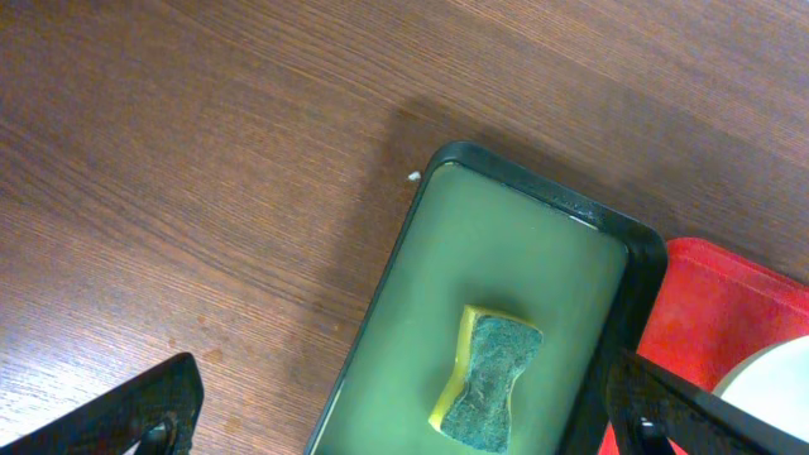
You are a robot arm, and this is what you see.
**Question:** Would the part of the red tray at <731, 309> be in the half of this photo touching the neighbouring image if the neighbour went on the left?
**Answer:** no

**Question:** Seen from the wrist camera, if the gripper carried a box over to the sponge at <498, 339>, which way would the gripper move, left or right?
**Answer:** right

